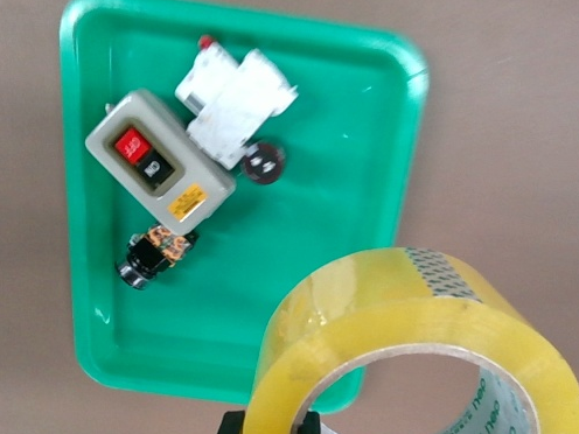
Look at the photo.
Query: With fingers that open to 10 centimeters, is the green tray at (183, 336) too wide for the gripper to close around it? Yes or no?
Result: Yes.
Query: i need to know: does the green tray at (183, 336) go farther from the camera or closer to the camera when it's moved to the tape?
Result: Closer.
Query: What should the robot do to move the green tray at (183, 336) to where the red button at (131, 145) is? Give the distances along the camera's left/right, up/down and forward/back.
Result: Left by 0.7 centimeters, up by 15.3 centimeters, back by 11.9 centimeters.
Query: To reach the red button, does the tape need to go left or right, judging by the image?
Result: Left.
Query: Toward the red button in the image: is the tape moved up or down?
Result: Up.
